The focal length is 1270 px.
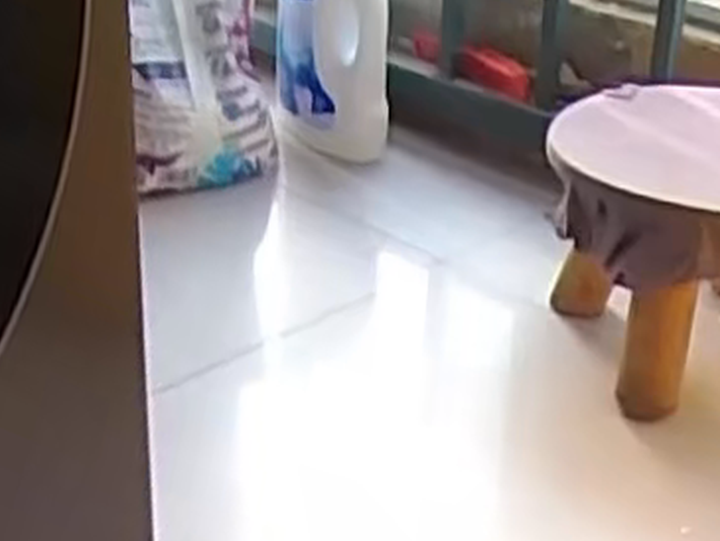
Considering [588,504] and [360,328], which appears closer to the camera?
[588,504]

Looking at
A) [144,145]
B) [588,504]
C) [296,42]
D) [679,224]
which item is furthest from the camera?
[296,42]

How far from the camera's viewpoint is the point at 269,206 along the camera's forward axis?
1327mm

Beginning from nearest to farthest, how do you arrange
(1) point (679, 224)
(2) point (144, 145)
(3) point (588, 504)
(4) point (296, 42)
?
(1) point (679, 224), (3) point (588, 504), (2) point (144, 145), (4) point (296, 42)

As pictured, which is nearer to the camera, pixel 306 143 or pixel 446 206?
pixel 446 206

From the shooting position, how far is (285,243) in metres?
1.30

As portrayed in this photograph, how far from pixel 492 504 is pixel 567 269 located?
20.3 centimetres

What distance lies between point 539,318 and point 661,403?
0.19 metres

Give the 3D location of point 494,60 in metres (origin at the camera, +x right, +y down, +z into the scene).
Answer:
(0.138, -0.215, 1.285)

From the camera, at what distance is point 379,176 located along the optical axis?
129.6 centimetres

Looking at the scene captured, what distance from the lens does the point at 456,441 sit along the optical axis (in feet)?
3.61

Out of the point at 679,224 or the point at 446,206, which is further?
the point at 446,206

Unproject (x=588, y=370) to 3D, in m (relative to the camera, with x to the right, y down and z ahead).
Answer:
(0.185, 0.080, 1.027)

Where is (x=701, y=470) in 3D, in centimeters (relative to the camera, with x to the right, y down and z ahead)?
(25.2, 14.8, 94.0)

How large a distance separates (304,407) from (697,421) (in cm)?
43.9

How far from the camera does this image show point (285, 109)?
1360mm

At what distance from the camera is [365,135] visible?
1327mm

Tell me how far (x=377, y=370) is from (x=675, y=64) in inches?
16.02

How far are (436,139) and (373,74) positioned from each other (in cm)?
10.8

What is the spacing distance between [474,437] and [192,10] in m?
0.49

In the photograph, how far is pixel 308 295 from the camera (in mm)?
1272

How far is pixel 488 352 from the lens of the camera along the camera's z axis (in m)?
1.11

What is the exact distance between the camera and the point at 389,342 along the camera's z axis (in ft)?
3.90
